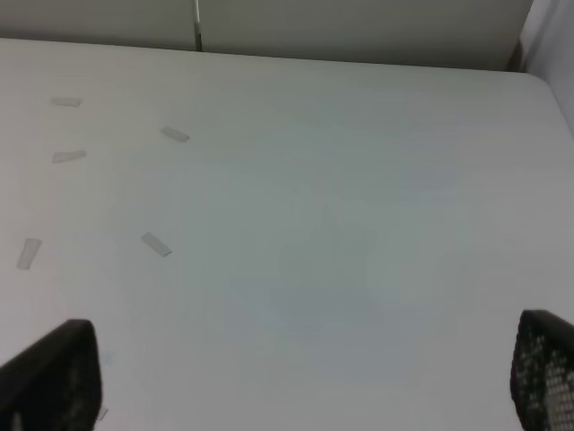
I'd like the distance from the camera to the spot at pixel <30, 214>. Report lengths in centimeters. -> ~48.6 centimeters
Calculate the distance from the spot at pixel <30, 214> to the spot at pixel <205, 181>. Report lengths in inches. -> ~6.2 inches
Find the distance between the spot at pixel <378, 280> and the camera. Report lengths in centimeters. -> ~45.6 centimeters
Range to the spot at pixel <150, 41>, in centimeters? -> ~68.0 centimeters
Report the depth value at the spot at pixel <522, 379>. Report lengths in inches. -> ~4.6 inches
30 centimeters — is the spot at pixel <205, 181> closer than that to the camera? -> no
